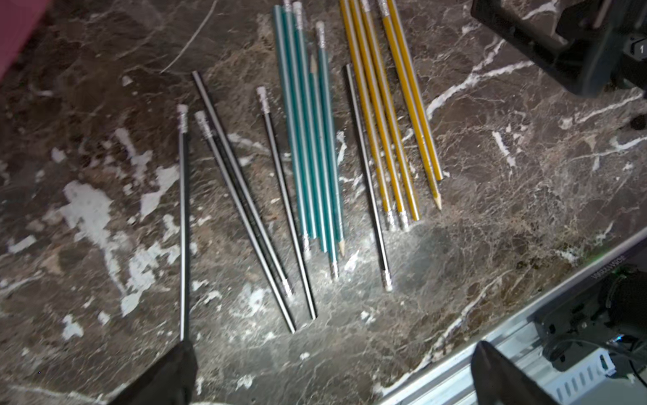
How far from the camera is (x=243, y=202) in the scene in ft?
0.781

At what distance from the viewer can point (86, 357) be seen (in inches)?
9.31

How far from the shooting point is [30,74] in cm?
20.5

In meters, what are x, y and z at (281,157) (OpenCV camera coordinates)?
(-0.035, -0.035, 0.234)

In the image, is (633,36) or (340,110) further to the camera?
(340,110)

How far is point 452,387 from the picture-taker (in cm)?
29.5

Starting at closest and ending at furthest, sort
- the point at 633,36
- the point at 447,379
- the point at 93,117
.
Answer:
the point at 633,36 < the point at 93,117 < the point at 447,379

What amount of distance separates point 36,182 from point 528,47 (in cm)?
32.3

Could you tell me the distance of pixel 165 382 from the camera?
0.250ft

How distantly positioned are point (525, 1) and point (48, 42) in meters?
0.389

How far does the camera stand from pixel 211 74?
22.1 centimetres

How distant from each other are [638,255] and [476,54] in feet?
0.896

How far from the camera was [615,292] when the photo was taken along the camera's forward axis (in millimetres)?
287

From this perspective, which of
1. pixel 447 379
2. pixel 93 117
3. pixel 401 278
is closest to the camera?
pixel 93 117

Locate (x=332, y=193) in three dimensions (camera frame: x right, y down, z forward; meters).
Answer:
(0.007, -0.008, 0.245)

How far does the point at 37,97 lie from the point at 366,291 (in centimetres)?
29.3

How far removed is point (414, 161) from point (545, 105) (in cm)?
14.4

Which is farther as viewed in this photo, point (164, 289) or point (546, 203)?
point (546, 203)

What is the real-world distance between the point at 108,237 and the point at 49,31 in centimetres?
14.3

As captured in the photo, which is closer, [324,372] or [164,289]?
[164,289]

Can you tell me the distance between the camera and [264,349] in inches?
10.17

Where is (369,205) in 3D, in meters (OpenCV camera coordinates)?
(0.041, 0.003, 0.254)

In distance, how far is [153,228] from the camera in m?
0.231
